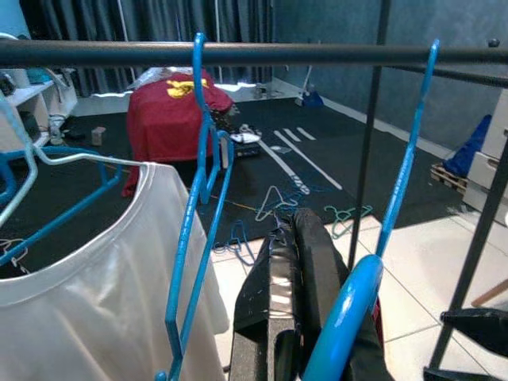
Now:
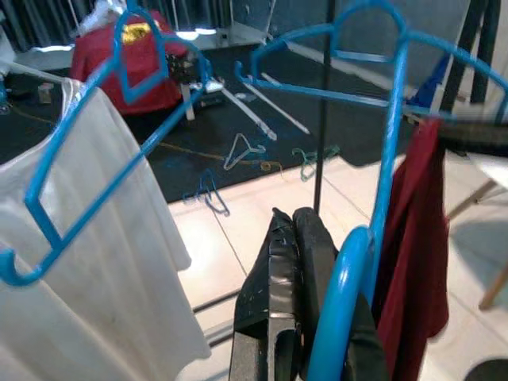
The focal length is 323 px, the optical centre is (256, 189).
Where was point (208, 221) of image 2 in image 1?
[237, 274]
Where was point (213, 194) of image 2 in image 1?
[243, 245]
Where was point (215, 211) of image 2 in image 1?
[244, 264]
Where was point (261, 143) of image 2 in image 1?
[293, 196]
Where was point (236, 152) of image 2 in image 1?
[268, 204]
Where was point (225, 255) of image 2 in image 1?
hidden
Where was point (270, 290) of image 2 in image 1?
on the gripper
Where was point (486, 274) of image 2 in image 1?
out of view
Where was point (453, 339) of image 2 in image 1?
out of view
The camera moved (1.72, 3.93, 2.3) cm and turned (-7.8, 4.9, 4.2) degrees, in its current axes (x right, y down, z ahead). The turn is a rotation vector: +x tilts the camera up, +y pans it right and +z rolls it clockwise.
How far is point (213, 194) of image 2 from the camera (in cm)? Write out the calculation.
Same point in image 1: (243, 245)
Lens distortion: small
Corrected for the turn = (243, 245) rotated by (7.8, -4.9, -4.2) degrees = (218, 203)
Disparity in y = 203 - 194 = 9 px, too small to triangulate
Estimated depth: about 134.9 cm
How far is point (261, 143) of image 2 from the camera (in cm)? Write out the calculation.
Same point in image 1: (293, 196)
Lens distortion: small
Corrected for the turn = (293, 196) rotated by (7.8, -4.9, -4.2) degrees = (264, 150)
Disparity in y = 150 - 143 = 7 px, too small to triangulate
Estimated depth: about 164.6 cm
